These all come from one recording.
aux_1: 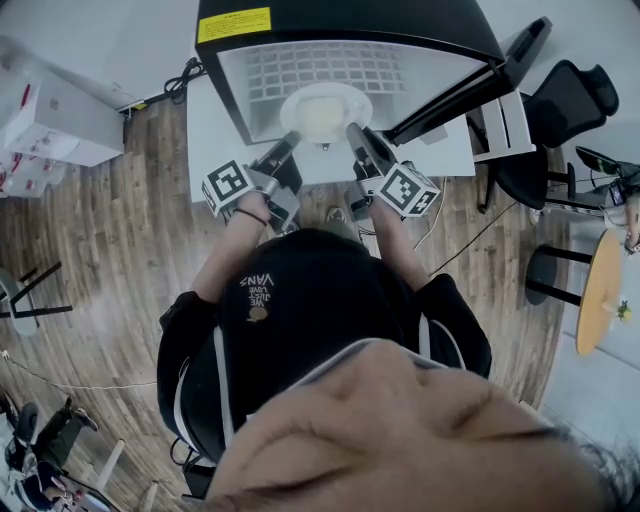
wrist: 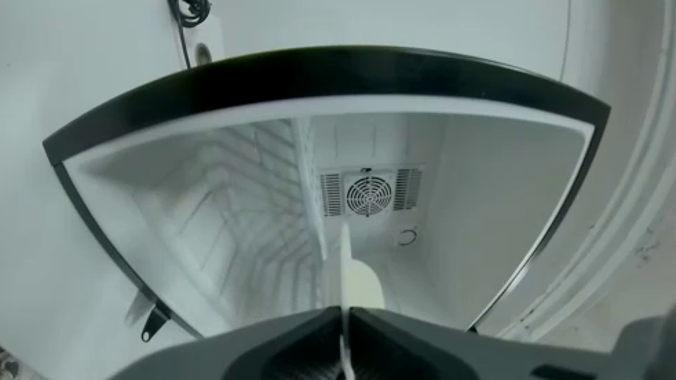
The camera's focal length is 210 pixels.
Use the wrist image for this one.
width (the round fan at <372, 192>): 8 cm
